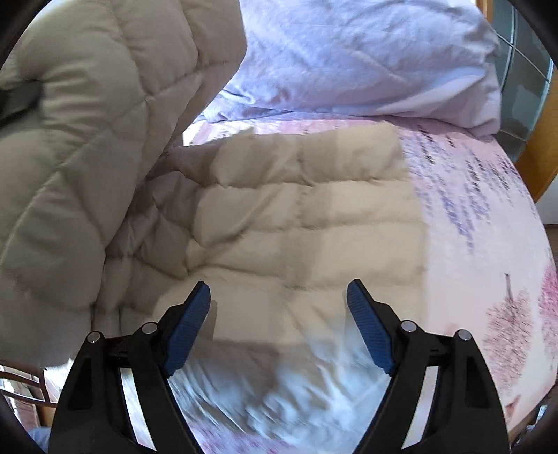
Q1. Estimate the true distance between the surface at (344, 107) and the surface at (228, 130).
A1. 19.9 cm

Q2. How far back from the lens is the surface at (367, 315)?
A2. 8.7 cm

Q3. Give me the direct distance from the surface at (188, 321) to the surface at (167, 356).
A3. 2.4 cm

